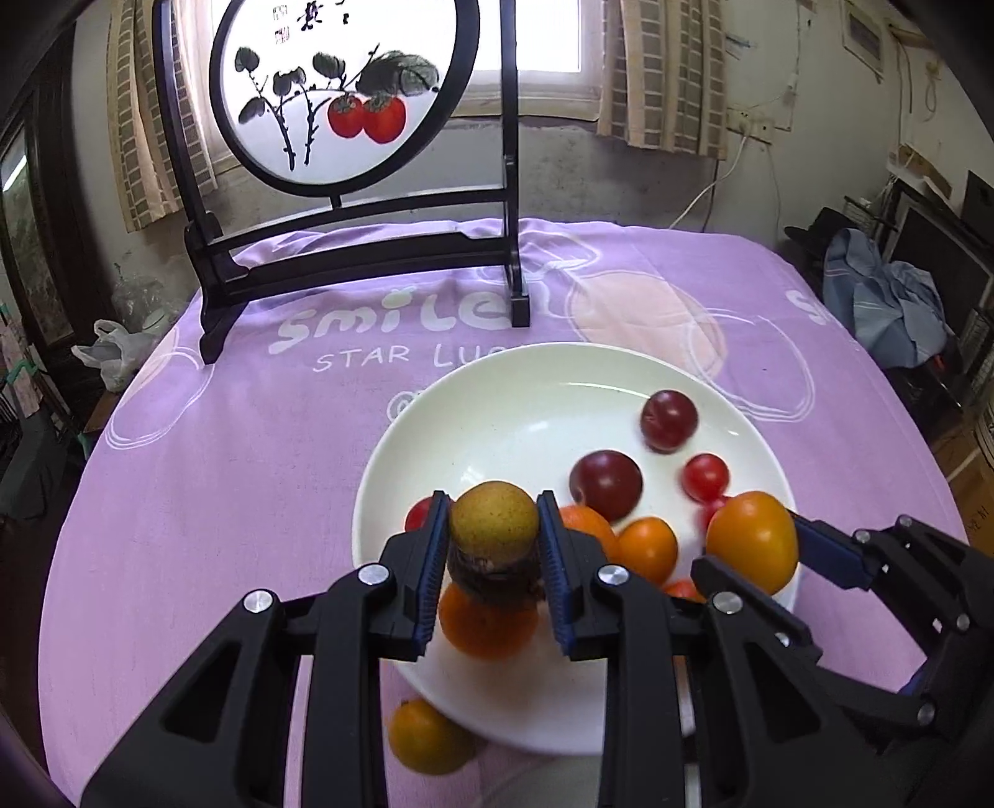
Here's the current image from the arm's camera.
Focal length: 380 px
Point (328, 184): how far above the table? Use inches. Its height is 4.8in.
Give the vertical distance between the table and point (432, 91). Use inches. Its height is 7.8in.
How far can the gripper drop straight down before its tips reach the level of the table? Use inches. I'd estimate 3.3in.
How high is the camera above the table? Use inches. It's 8.1in up.
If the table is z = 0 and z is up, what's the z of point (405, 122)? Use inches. It's 6.8in up.
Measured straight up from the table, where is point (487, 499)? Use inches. It's 4.1in up.
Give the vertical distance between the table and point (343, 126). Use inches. It's 7.0in up.
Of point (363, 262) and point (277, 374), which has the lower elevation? It's point (277, 374).
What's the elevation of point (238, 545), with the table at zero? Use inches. It's 0.0in up.
